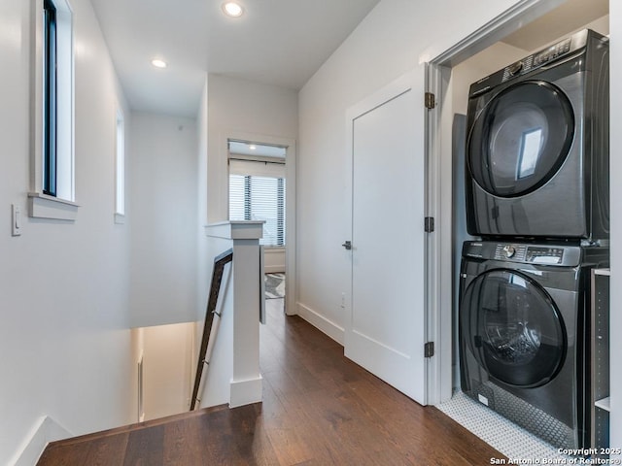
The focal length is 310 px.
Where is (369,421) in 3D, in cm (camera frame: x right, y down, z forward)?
(32, 102, 168)

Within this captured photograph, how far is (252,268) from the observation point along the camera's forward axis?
192cm

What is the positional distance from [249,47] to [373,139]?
1614 mm

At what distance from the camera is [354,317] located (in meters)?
2.43

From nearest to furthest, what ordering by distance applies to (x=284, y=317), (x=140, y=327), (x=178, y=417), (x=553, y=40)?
(x=178, y=417)
(x=553, y=40)
(x=284, y=317)
(x=140, y=327)

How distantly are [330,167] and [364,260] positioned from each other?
112 centimetres

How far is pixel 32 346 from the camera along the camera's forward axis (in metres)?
1.36

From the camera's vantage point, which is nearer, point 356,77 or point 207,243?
point 356,77

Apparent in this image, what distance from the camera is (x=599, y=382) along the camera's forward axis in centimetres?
131

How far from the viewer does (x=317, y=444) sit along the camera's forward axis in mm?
1507

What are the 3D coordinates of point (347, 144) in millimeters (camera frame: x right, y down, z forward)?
(297, -725, 2531)

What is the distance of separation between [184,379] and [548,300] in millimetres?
5641

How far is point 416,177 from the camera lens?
1873 mm

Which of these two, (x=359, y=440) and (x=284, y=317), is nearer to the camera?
(x=359, y=440)

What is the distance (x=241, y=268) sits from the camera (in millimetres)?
1896

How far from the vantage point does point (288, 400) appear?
1895 millimetres

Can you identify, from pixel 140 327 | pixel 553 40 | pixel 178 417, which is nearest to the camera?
pixel 178 417

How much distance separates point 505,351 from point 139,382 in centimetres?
511

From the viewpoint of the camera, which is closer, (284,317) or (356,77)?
(356,77)

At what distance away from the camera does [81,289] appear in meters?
2.05

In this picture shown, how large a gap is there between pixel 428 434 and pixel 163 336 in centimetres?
520

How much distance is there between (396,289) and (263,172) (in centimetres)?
543

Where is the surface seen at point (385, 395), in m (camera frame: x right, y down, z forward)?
(0.46, 1.01, 1.93)
